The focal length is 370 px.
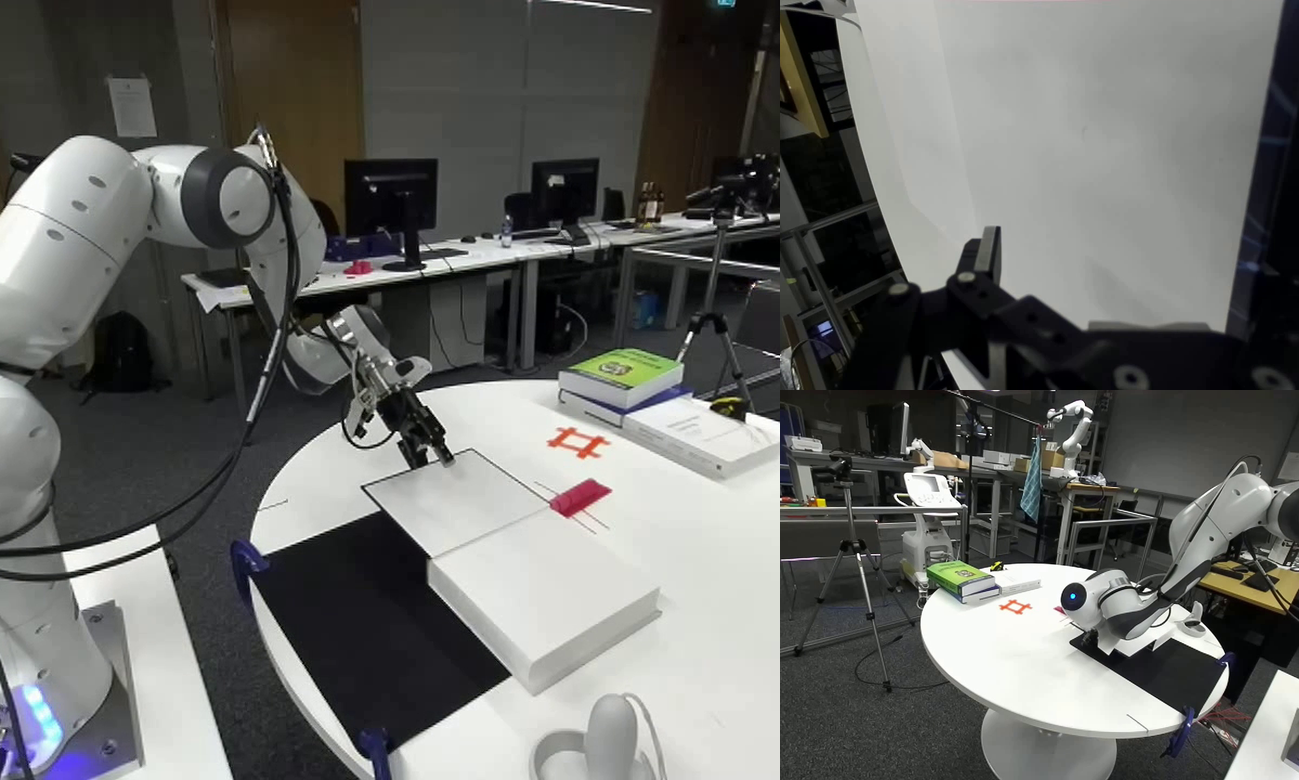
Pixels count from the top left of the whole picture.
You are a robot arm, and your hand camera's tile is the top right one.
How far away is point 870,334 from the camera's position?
89 mm

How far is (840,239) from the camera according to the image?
166.97 inches

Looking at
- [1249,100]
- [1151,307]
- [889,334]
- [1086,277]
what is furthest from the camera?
[1086,277]

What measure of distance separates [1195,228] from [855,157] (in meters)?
4.64

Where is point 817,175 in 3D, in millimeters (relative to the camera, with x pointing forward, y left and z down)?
(4029, 2456, -213)

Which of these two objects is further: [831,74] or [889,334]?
[831,74]

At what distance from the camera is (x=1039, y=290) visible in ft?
0.89

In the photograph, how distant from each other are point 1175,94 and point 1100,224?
0.267 feet

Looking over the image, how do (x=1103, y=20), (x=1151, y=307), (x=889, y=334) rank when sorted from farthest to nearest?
(x=1151, y=307) > (x=1103, y=20) > (x=889, y=334)

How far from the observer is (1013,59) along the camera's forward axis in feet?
0.65

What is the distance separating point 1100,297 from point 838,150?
4554 millimetres

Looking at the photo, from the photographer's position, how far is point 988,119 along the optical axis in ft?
0.77

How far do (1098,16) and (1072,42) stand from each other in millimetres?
17

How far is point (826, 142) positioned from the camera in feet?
13.21

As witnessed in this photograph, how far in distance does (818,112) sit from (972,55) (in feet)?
3.77

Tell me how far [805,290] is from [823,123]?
3724mm

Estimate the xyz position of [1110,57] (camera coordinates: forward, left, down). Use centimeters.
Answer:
(16.2, -3.1, -6.0)

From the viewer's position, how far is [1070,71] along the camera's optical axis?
179mm

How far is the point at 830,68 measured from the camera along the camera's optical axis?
2.25 m

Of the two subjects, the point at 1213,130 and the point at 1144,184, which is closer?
the point at 1213,130

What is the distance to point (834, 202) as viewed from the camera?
4.18 meters

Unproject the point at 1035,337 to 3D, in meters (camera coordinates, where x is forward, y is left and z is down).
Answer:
(0.084, 0.001, 0.032)

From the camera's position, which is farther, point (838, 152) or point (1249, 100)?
point (838, 152)
